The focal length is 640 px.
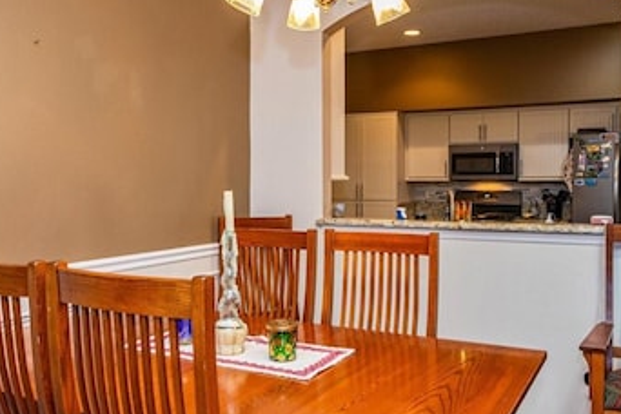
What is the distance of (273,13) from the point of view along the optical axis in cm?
368

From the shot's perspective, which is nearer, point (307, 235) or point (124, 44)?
point (307, 235)

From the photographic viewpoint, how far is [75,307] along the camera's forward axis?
130 centimetres

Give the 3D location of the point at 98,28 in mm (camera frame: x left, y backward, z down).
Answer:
(904, -2676, -763)

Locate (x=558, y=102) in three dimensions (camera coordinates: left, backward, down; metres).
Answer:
(-2.17, -5.64, -0.92)

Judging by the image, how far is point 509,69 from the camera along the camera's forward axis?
19.1 feet

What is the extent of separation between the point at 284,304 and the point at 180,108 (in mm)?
1218

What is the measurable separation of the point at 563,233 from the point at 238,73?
76.2 inches

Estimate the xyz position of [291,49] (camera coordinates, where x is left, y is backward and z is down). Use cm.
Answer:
(11, -364, -90)

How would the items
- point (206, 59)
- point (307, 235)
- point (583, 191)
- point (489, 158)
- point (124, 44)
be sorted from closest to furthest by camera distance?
point (307, 235) < point (124, 44) < point (206, 59) < point (583, 191) < point (489, 158)

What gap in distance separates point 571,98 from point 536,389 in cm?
326

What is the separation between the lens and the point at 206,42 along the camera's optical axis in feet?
11.0

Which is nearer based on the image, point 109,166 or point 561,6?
point 109,166

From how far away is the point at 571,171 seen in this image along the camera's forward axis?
184 inches

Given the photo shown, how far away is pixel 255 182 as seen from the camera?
3770 millimetres

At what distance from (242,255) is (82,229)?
0.67 m

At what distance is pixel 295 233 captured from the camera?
251cm

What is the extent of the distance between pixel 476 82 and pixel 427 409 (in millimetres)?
4976

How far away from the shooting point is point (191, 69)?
325 cm

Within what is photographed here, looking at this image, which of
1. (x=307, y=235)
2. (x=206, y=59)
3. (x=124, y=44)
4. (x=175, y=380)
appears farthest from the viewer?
(x=206, y=59)

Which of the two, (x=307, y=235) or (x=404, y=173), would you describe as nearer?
(x=307, y=235)

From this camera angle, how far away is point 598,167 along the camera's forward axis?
4.57 metres

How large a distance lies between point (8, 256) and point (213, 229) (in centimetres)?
127
